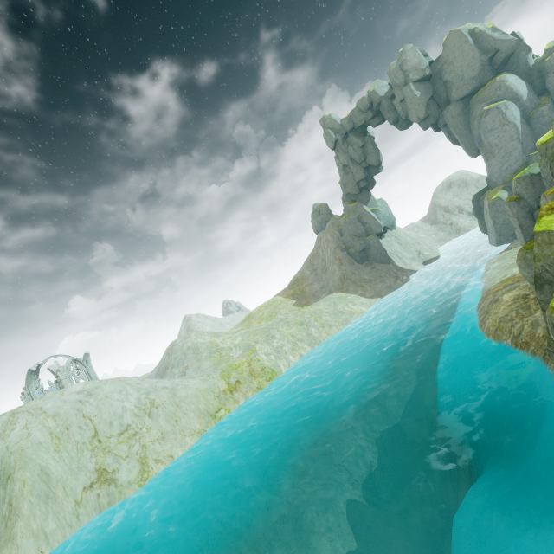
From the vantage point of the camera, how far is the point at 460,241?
5756 cm

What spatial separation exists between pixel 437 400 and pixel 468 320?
5.52 meters

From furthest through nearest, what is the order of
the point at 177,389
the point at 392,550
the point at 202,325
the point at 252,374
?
1. the point at 202,325
2. the point at 252,374
3. the point at 177,389
4. the point at 392,550

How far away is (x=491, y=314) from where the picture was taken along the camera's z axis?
14586 mm

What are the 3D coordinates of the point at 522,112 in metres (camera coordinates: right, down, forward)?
(27.05, -18.08, 30.53)

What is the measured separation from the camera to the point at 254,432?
21.7 metres

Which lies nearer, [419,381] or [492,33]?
[419,381]

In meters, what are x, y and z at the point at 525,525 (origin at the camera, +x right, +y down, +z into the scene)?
(6.51, 6.51, 7.27)

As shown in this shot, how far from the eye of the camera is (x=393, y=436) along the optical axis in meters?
21.4

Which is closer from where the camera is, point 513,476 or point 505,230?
point 513,476

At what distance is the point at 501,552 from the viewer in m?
7.42

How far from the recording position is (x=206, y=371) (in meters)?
28.5

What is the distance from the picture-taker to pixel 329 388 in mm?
24438

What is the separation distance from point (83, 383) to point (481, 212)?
165ft

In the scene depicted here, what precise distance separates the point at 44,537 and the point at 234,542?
37.4 feet

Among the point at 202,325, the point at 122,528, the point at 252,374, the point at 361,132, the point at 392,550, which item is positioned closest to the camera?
the point at 392,550

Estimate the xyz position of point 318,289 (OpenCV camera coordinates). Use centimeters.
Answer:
(701, 214, 4725)

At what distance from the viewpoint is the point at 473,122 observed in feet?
111

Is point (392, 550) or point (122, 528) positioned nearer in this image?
point (392, 550)

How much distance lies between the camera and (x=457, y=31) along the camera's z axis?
3319 cm

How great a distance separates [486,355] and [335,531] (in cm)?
1224

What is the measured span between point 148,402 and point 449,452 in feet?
71.2

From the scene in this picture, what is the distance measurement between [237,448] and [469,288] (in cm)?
2303
